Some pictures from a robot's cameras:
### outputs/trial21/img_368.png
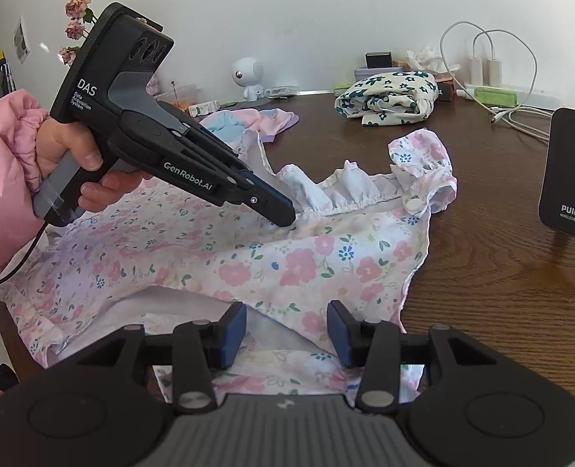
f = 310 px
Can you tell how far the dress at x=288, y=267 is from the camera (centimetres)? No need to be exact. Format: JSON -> {"estimate_cm": 20}
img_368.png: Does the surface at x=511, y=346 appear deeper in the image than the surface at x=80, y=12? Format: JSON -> {"estimate": false}
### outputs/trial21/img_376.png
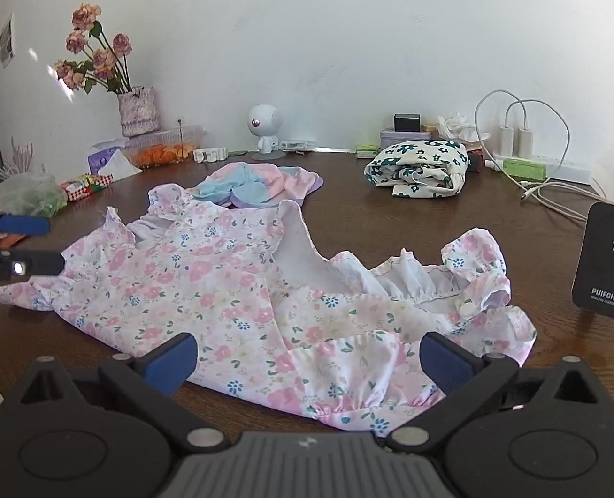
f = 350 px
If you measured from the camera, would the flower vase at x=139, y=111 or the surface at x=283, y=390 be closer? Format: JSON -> {"estimate": "surface at x=283, y=390"}
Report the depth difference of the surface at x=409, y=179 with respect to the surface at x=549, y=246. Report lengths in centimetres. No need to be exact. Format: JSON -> {"estimate_cm": 16}
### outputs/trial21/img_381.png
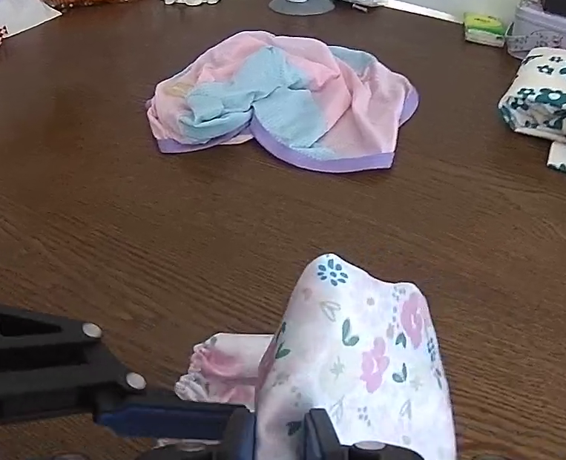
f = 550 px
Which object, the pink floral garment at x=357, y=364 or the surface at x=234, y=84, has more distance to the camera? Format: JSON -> {"estimate": "surface at x=234, y=84"}
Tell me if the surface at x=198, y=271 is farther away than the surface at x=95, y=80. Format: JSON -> {"estimate": false}
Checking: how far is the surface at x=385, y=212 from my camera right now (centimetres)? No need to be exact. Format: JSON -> {"estimate_cm": 38}
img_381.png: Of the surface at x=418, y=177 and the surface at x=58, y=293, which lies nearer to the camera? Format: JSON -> {"estimate": "surface at x=58, y=293"}
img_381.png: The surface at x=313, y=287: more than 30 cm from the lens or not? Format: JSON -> {"estimate": false}
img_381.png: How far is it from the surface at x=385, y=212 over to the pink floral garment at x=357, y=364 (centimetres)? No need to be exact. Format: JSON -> {"estimate_cm": 24}
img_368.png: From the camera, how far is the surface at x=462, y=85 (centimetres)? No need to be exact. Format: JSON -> {"estimate_cm": 49}
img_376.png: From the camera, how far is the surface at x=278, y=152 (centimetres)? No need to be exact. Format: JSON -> {"estimate_cm": 83}
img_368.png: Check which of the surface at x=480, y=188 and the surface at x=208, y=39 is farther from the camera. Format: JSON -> {"estimate": "surface at x=208, y=39"}
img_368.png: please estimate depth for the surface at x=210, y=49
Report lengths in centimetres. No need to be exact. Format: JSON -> {"estimate_cm": 82}
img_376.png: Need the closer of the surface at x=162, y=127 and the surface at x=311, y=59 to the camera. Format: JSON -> {"estimate": "surface at x=311, y=59"}
